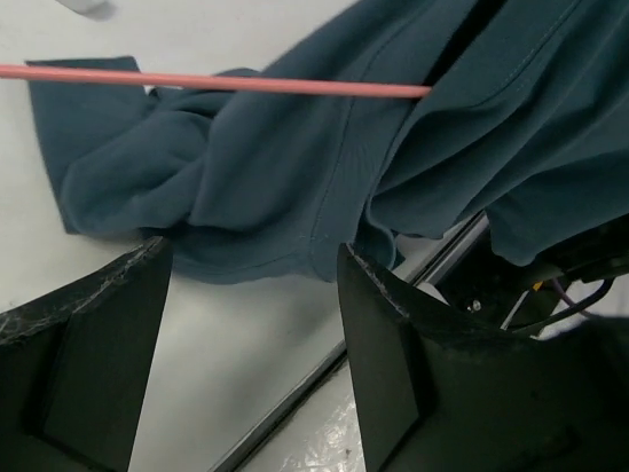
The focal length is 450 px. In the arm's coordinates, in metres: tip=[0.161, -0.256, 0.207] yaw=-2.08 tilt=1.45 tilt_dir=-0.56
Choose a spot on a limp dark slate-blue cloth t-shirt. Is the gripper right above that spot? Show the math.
Limp dark slate-blue cloth t-shirt: at (515, 20)
Spot straight below the gripper: (140, 364)
Offset right in the image ~ 0.064 m
Offset up in the image ~ 0.069 m
Image right, in the arm's axes = (cos(yaw), sin(yaw)) = (cos(-2.08), sin(-2.08)) = (-0.487, -0.873)
Image up, in the arm's axes = (-sin(yaw), cos(yaw)) = (0.873, -0.487)
Move = offset right * image right + offset up * image up = 0.064 * (-0.487, -0.873) + 0.069 * (0.873, -0.487) = (0.029, -0.089) m
Target = tip + move = (0.161, -0.256) + (0.029, -0.089) = (0.190, -0.345) m
Length of the move = sqrt(0.029**2 + (-0.089)**2) = 0.094 m
Lined up (within 0.02 m)? 0.094 >= 0.02, so no
